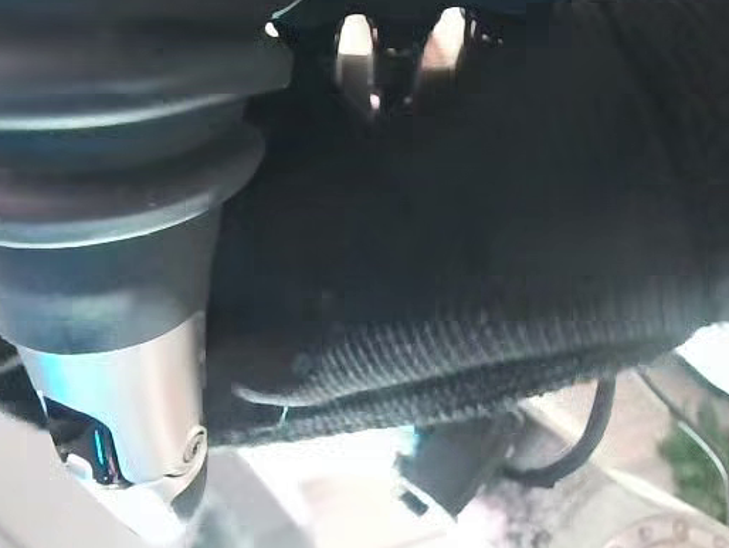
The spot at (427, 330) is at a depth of 2.6 in.
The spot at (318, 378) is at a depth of 2.9 in.
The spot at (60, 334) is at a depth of 2.3 in.
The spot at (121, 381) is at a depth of 2.5 in.
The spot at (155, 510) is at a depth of 3.0 in.
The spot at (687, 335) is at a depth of 2.6 in.
